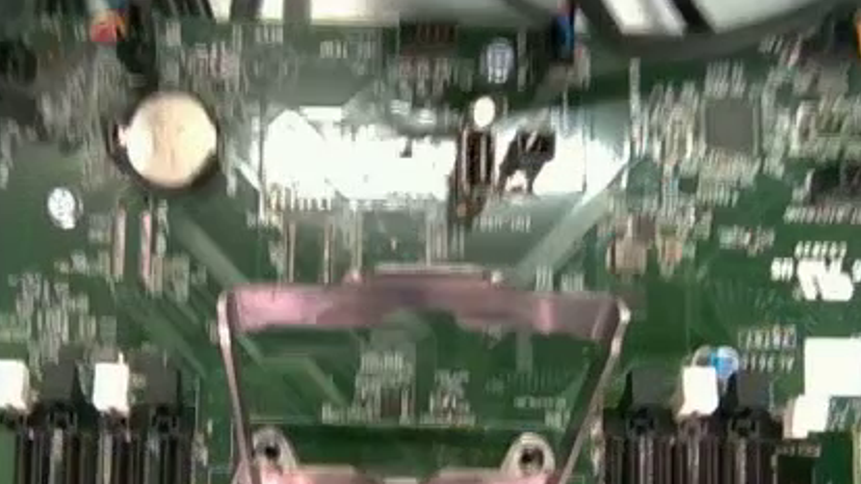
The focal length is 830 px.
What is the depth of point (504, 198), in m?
0.18
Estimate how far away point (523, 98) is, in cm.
18.3
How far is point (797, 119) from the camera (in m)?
0.18
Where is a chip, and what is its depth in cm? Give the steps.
Location: (731, 127)
Edges: (703, 126), (758, 126)
Size in pixels = 758 - 703 = 55 px
Real size: about 1.2 cm
Depth = focal length * real size / size in pixels = 830 * 1.2 / 55 = 18.1 cm
